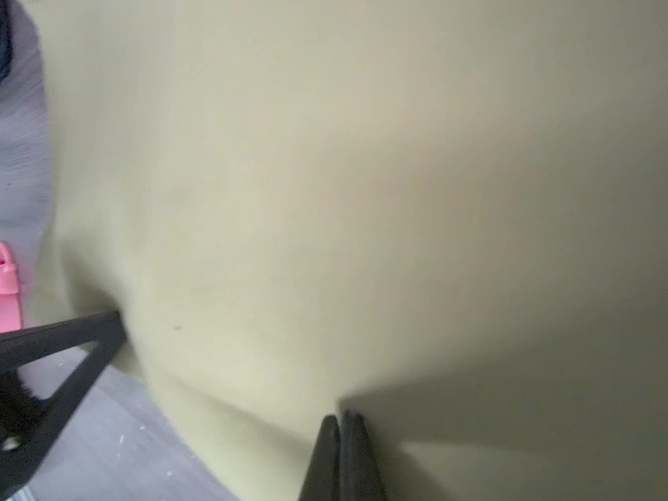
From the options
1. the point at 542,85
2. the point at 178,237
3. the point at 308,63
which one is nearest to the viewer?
the point at 542,85

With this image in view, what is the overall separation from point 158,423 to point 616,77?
0.247 m

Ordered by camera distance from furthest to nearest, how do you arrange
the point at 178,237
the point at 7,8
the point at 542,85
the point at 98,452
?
the point at 7,8
the point at 98,452
the point at 178,237
the point at 542,85

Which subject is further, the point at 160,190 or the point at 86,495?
the point at 86,495

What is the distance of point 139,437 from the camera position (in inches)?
8.93

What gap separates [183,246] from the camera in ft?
0.405

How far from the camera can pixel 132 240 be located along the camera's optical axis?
155 millimetres

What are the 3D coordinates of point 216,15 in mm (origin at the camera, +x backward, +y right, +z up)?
(-97, -34, 64)

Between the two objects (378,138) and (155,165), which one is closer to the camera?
(378,138)

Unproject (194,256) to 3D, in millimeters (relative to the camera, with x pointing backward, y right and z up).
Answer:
(-119, -49, -2)

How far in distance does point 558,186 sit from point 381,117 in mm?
39

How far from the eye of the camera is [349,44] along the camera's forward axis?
0.075 m

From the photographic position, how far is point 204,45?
0.101m

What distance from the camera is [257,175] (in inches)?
3.72

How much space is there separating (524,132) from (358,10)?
44 millimetres

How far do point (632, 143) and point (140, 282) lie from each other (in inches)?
7.05

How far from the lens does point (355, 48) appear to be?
75 mm

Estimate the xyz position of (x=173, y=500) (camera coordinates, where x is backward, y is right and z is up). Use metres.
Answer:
(-0.206, -0.094, -0.138)

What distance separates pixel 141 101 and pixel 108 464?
27.2cm

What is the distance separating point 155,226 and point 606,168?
0.143 meters

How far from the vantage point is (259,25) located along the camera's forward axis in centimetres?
8.8

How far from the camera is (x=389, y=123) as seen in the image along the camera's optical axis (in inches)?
2.91

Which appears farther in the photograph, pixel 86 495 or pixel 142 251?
pixel 86 495
